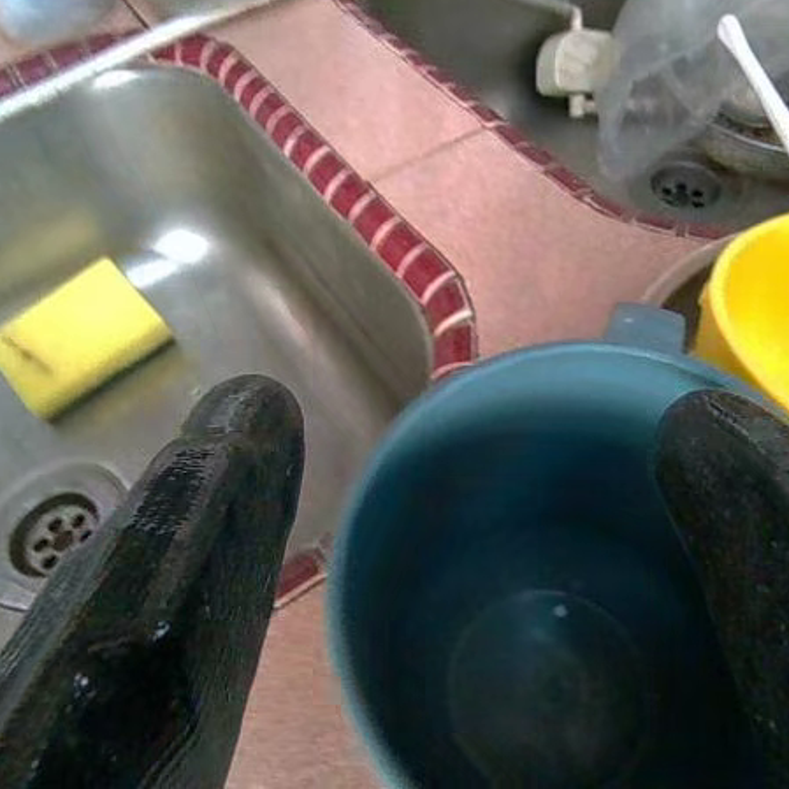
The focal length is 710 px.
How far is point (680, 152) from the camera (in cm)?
52.0
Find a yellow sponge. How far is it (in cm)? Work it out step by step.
Location: (95, 327)
Endpoints: (11, 382), (141, 295)
Size in the image = √((141 − 11)² + (382 − 295)²) = 156 px
Actual size ≈ 9.2 cm
Depth = focal length × actual size / size in the image = 710 × 9.2 / 156 = 41.9 cm
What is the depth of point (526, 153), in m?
0.307
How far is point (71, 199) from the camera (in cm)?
42.9
